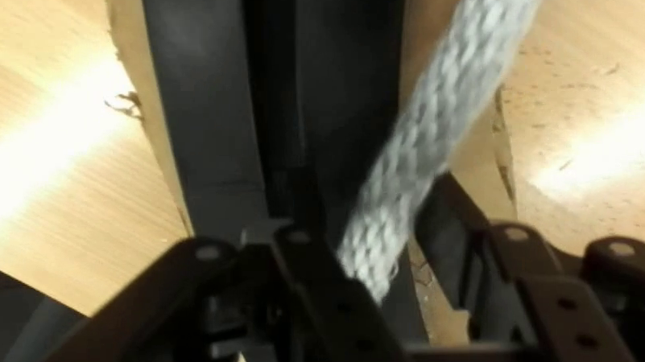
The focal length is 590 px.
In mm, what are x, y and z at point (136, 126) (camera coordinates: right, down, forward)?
(-82, -24, 255)

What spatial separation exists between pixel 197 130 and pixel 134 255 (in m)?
0.171

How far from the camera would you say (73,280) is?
317 mm

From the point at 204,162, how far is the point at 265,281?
5.3 cm

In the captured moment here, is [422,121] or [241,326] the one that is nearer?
[241,326]

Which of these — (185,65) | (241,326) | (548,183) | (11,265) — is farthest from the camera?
(11,265)

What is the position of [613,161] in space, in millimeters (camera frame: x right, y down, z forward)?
(112, -7, 239)

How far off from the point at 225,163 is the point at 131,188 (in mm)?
135

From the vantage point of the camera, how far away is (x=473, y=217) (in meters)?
0.144

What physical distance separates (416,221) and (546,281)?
0.208 ft

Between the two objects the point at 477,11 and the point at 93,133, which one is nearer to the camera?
the point at 477,11

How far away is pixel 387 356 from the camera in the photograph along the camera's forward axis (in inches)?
3.29

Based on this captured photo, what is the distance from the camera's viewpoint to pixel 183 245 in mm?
117

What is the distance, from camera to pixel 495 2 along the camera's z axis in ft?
0.461

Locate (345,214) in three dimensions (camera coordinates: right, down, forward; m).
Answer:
(0.006, 0.009, 0.168)

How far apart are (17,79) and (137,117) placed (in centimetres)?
5.5

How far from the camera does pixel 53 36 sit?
0.770 ft

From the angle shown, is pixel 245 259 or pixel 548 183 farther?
pixel 548 183

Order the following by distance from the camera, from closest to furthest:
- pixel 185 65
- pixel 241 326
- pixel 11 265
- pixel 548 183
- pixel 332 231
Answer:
pixel 241 326
pixel 185 65
pixel 332 231
pixel 548 183
pixel 11 265

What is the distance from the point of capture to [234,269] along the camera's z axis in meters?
0.121

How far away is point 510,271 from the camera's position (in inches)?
4.61

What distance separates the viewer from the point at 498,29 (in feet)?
0.467

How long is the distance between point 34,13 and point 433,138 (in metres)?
0.174
